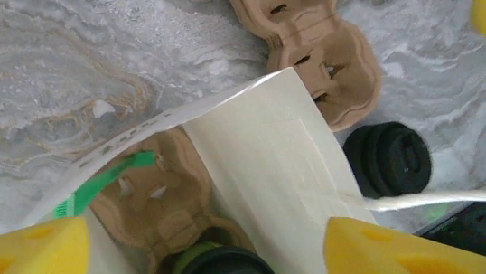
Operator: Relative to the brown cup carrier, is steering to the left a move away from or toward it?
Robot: toward
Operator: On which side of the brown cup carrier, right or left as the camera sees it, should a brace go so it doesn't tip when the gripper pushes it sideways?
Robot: left
